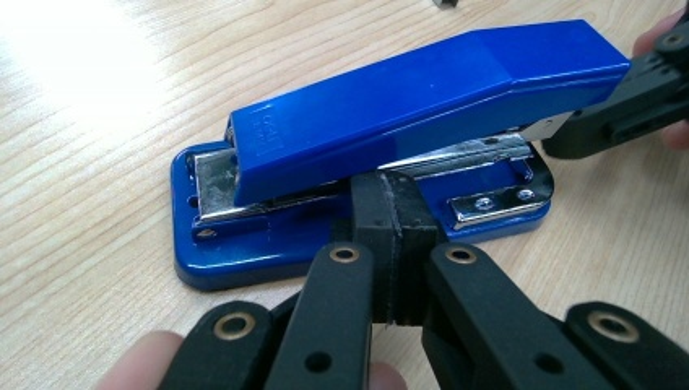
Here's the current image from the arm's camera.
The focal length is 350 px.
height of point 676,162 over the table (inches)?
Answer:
0.0 inches
